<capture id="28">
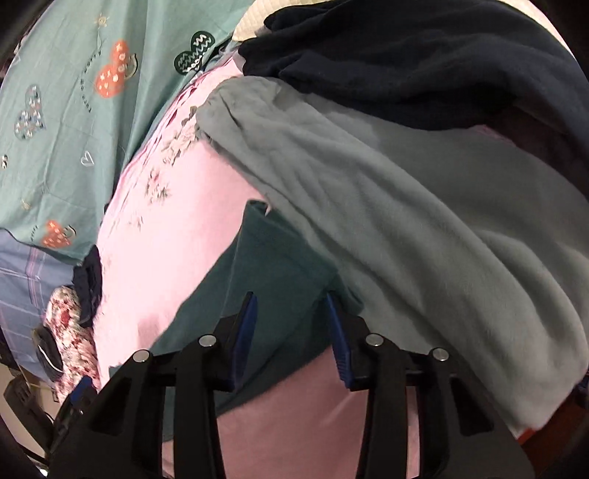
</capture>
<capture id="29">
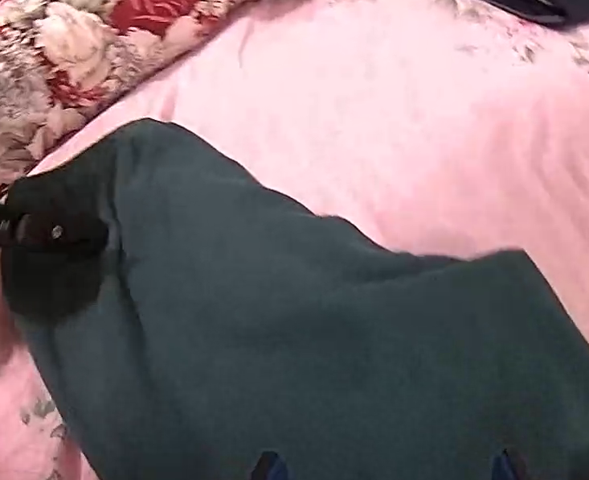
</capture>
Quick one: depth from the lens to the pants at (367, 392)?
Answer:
18.6 cm.
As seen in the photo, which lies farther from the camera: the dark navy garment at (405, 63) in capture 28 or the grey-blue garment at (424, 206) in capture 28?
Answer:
The dark navy garment.
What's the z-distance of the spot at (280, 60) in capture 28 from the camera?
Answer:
23.6 cm.
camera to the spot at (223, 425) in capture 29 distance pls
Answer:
18.7 cm.
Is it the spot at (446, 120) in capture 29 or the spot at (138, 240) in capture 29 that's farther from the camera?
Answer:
The spot at (446, 120) in capture 29.
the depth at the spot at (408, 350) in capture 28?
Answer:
9.8 cm.
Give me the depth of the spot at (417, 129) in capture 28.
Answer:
12.8 cm.
